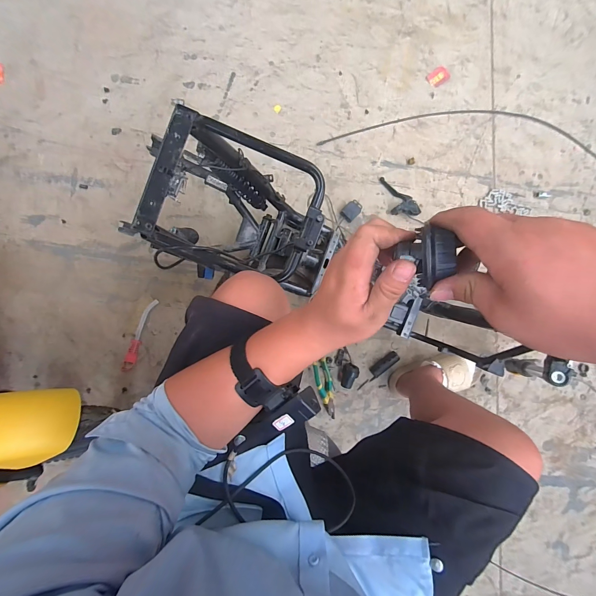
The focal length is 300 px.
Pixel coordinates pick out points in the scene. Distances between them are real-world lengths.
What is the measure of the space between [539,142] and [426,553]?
1.22 m

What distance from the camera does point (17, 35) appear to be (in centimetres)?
95.2

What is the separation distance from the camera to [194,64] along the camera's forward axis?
0.98 metres

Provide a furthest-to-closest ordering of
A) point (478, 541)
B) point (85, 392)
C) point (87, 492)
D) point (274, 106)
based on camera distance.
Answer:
point (274, 106) > point (85, 392) > point (478, 541) > point (87, 492)

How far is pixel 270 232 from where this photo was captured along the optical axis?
0.82m

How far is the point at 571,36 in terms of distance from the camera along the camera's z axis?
101.2 centimetres

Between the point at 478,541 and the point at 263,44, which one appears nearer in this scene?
the point at 478,541

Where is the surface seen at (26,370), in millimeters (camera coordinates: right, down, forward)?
(-792, 210, 869)

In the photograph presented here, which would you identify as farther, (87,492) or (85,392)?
(85,392)

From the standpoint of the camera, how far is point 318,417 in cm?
92.5

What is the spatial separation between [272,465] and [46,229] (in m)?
0.99

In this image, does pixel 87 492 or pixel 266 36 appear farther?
pixel 266 36

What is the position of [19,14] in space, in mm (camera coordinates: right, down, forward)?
(-897, -912, 957)

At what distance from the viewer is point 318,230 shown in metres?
0.49

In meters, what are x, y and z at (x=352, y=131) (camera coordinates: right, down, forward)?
(0.181, -0.549, 0.980)

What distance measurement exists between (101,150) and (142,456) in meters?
1.04

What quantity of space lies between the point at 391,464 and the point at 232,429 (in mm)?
263

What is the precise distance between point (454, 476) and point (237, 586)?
33.3 cm

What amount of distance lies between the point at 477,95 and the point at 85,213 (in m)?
1.33

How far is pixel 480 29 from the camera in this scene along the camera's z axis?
3.294 feet

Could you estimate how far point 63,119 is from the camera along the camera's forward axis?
944 millimetres

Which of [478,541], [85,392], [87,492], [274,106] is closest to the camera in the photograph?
[87,492]

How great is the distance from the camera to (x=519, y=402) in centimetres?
95.6
